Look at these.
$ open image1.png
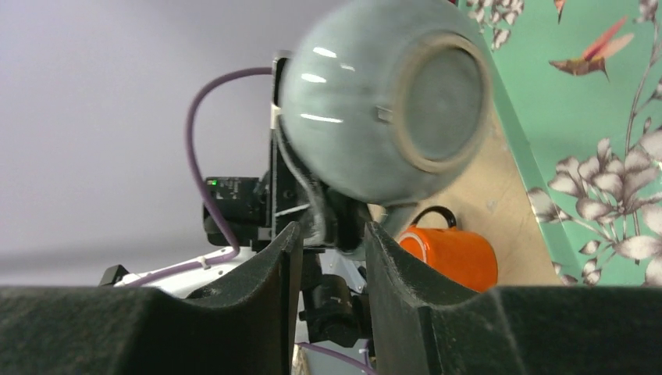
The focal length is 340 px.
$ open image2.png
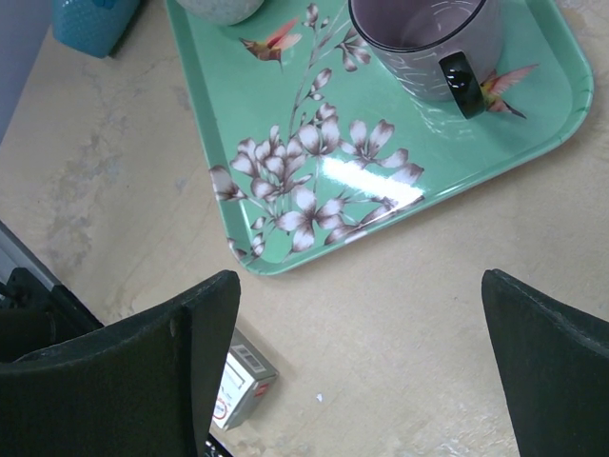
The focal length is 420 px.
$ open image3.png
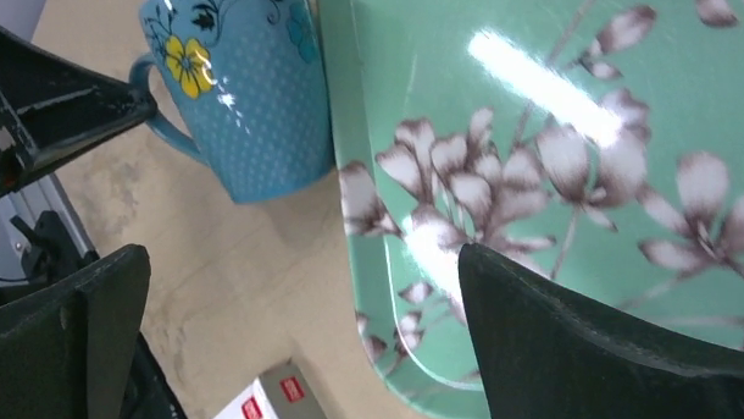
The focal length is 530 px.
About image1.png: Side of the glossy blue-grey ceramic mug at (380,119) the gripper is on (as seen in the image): left
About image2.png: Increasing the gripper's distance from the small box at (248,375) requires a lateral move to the right.
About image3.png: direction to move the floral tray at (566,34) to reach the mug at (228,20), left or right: left
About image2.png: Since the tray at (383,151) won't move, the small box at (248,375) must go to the right in the image to meet it.
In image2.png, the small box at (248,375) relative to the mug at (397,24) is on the left.
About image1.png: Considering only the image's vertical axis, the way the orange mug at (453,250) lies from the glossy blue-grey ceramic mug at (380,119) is down.
